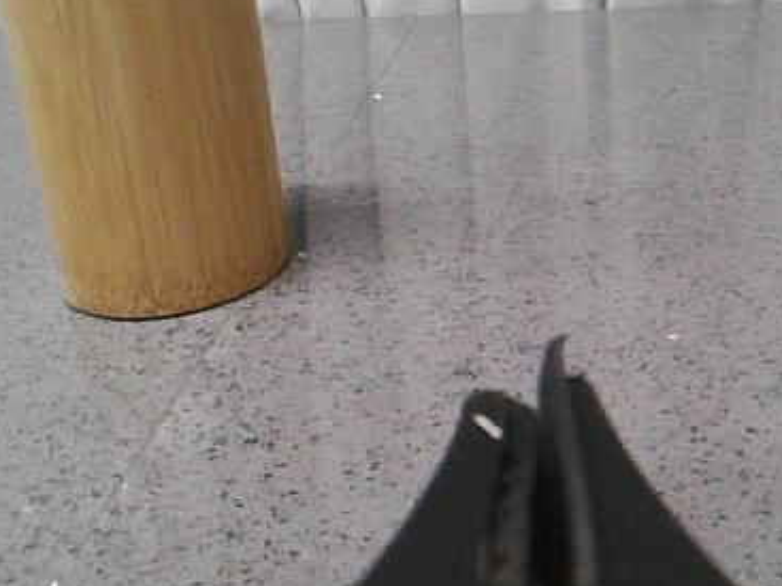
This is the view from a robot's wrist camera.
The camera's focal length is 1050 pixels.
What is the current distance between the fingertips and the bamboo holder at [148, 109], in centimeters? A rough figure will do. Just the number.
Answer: 25
